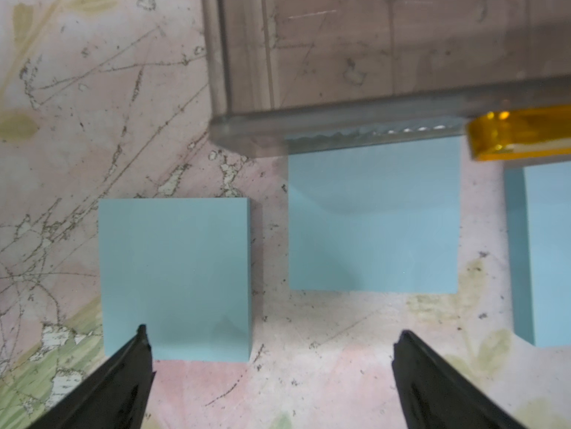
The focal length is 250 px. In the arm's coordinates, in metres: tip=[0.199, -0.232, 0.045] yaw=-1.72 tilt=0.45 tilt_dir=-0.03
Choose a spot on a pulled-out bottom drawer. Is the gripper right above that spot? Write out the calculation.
Pulled-out bottom drawer: pixel (347, 59)
Spot straight below the gripper: (278, 306)
Gap right in the picture: about 0.035 m
Gap up in the picture: about 0.117 m
Picture right, in the arm's axes = (cos(yaw), sin(yaw)) = (cos(-1.72), sin(-1.72)) = (-0.149, -0.989)
Picture up, in the arm's axes = (-sin(yaw), cos(yaw)) = (0.989, -0.149)
Move = gap right * picture right + gap up * picture up = 0.035 * (-0.149, -0.989) + 0.117 * (0.989, -0.149) = (0.110, -0.052) m
New position = tip + move = (0.199, -0.232) + (0.110, -0.052) = (0.309, -0.284) m
Length of the move = sqrt(0.110^2 + (-0.052)^2) = 0.122 m
Lined up (within 0.02 m)? 0.122 >= 0.02, so no
